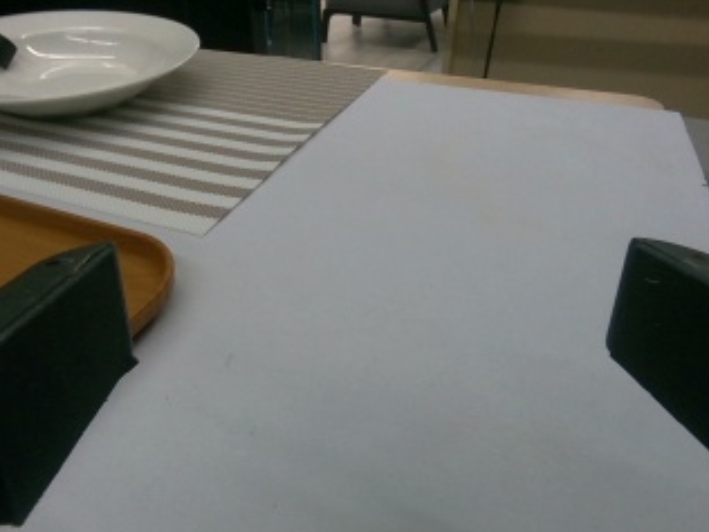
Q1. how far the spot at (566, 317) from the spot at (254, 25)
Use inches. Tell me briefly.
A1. Just about 61.8 inches.

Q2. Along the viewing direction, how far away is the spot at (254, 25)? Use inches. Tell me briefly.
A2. Estimated at 59.2 inches.

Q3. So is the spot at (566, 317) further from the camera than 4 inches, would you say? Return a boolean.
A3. true

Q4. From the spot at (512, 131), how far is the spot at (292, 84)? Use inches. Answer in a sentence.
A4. I'd say 7.7 inches.

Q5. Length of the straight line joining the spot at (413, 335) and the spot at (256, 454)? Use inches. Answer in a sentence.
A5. It's about 2.8 inches.

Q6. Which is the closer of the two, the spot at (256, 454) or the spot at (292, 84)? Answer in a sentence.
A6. I'd say the spot at (256, 454).

